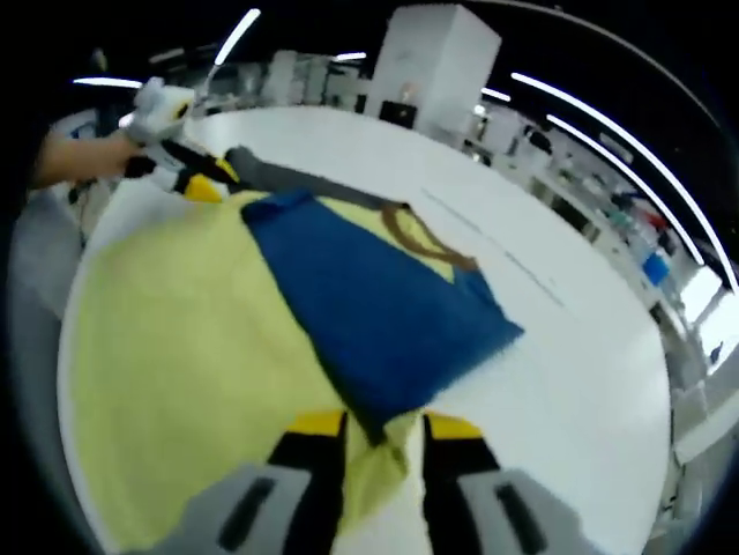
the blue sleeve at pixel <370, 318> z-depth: 175mm.
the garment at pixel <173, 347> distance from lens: 122mm.
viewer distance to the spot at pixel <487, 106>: 3506mm.
